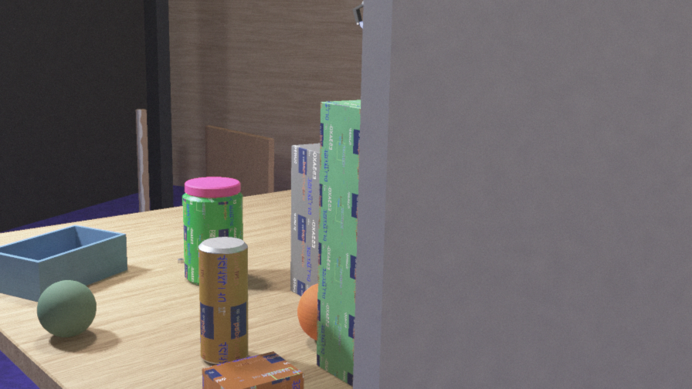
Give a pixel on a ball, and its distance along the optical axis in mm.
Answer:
[66, 309], 880 mm

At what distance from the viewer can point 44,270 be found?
1.02 metres

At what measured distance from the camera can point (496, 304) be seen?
0.46 m

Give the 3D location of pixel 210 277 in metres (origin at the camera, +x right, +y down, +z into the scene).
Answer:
(-0.144, 0.088, 0.821)

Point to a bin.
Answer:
(62, 265)

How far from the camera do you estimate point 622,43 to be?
0.50 m

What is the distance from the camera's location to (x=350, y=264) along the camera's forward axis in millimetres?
782

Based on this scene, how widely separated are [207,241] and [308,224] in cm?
21.6

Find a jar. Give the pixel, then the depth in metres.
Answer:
(209, 216), 1.072 metres

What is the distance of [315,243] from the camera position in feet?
3.35

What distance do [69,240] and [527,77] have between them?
924mm

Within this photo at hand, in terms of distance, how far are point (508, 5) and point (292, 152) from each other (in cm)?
65.2

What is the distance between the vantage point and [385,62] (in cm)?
36.7

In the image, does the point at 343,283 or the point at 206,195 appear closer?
the point at 343,283

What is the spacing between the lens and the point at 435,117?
0.39 meters

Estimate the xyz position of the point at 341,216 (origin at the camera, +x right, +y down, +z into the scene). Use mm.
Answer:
(-4, 22, 784)

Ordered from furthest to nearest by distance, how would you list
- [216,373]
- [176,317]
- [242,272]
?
[176,317] > [242,272] > [216,373]

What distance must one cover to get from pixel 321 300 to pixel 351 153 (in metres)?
0.17

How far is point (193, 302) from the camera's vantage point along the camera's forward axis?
1036mm

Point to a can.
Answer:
[223, 299]

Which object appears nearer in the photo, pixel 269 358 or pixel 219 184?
pixel 269 358
